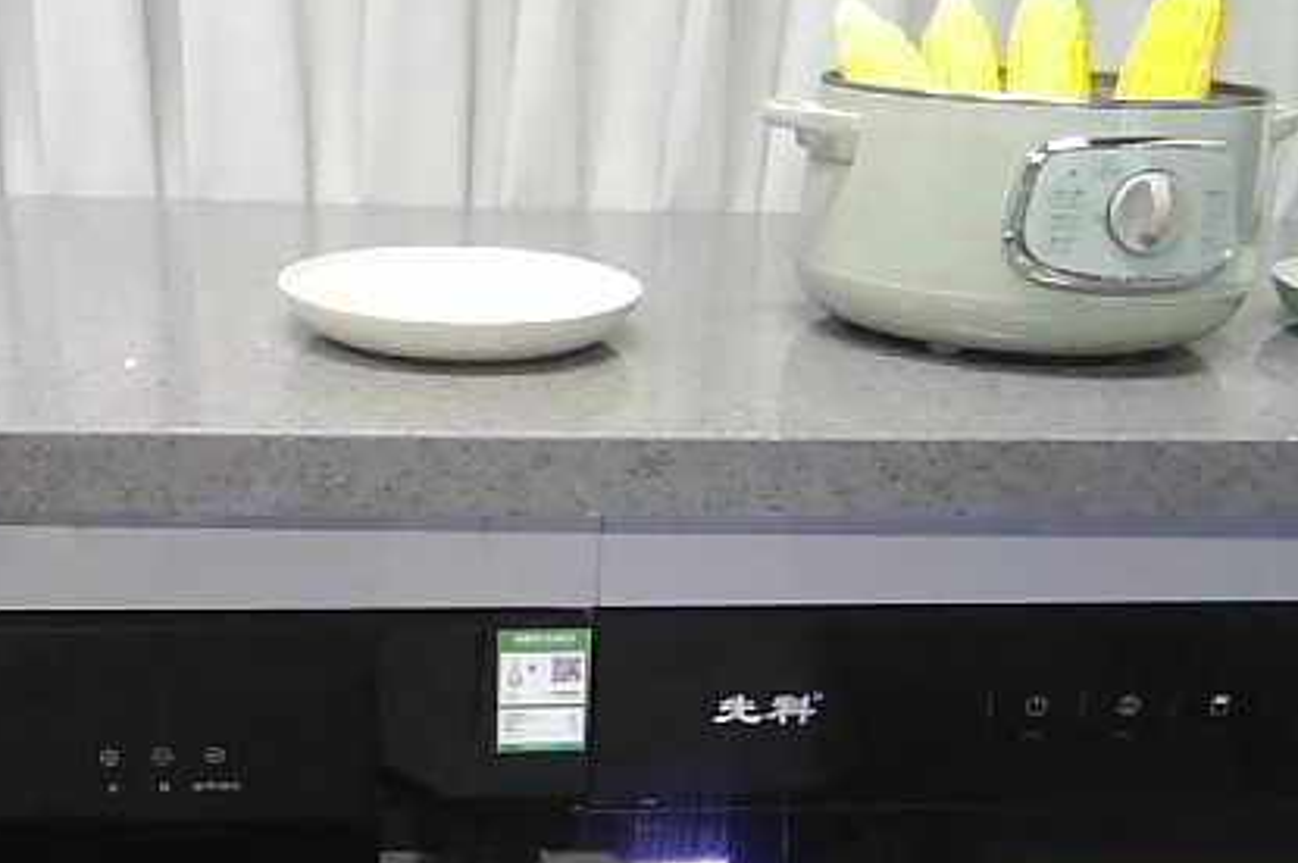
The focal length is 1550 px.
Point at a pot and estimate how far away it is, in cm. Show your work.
Position in the image: (971, 220)
Edges: (802, 210), (1261, 224)
Apparent size = sqrt((1261 - 802)^2 + (224 - 210)^2) = 459 px
Physical size: about 23.3 cm
Depth = focal length * physical size / apparent size = 1550 * 23.3 / 459 = 78.7 cm
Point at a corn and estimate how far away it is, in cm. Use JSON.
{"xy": [1180, 39], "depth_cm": 86.8}
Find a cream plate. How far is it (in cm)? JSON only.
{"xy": [430, 279], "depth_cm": 90.2}
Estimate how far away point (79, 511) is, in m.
0.665
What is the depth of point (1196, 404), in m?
0.763
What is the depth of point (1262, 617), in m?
0.764
